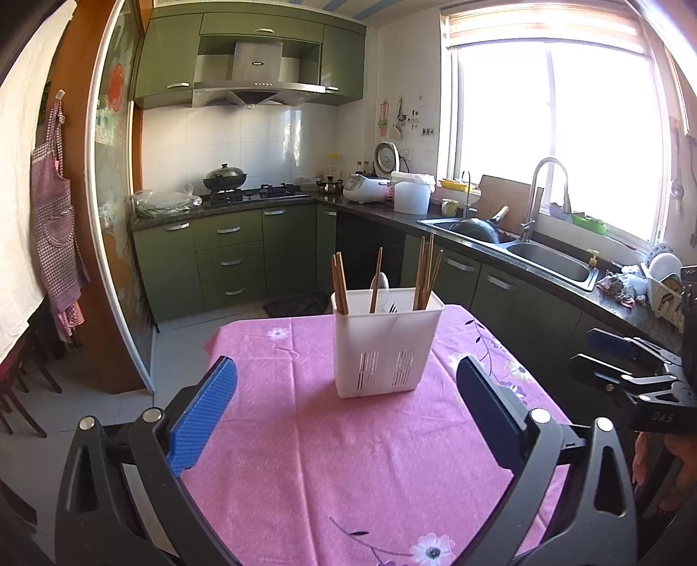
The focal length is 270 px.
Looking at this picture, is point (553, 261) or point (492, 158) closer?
point (553, 261)

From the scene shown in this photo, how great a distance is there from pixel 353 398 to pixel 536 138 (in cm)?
155.8

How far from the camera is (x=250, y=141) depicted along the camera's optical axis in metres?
1.87

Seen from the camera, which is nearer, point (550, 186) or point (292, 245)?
point (550, 186)

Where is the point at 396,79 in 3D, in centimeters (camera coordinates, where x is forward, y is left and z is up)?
(155.7, -37.7, 156.0)

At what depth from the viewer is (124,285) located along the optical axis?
104.2 centimetres

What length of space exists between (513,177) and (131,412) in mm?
2452

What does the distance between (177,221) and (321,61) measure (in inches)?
61.42

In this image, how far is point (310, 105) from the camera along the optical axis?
1989 millimetres

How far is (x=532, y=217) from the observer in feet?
3.28

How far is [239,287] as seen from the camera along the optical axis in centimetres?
178.0

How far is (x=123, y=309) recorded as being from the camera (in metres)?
0.96

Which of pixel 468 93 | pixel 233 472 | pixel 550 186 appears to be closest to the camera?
pixel 233 472

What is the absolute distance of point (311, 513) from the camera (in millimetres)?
216

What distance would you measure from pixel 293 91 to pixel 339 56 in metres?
0.53

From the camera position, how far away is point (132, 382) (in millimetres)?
1019

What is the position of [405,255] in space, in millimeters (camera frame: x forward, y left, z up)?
(1195, -268, 138)
